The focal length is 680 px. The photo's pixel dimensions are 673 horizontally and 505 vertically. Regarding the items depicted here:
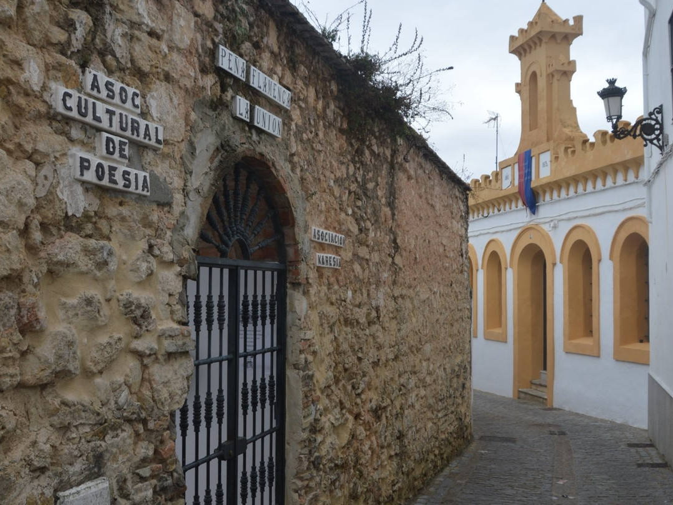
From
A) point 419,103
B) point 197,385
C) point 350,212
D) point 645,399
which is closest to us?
point 197,385

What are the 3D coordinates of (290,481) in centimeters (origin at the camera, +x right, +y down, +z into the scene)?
(-31, 154, 457)

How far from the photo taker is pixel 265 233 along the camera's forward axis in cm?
464

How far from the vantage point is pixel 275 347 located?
4574mm

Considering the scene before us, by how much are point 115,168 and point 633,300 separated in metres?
12.7

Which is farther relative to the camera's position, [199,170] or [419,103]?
[419,103]

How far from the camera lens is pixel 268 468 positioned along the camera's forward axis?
14.7ft

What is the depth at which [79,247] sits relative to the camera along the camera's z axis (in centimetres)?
264

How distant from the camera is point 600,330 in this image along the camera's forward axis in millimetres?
14135

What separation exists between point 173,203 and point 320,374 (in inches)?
85.0

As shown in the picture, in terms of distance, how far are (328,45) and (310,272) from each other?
1631mm

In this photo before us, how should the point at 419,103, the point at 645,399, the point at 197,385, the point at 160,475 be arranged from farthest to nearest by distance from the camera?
the point at 645,399
the point at 419,103
the point at 197,385
the point at 160,475

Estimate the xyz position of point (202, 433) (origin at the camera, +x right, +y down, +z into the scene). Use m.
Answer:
(-0.80, 1.07, 4.03)

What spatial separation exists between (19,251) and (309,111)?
2841 mm

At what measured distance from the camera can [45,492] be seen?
7.95 feet

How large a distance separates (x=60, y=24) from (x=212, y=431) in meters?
2.56

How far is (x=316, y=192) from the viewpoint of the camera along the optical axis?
4.97 metres

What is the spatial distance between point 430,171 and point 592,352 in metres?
7.99

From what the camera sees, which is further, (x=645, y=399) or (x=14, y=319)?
(x=645, y=399)

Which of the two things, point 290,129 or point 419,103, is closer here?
point 290,129

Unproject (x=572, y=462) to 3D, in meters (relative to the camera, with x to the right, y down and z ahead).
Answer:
(3.28, 2.93, 9.49)

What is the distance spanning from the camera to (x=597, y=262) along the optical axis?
14.2 m

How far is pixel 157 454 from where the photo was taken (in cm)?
306
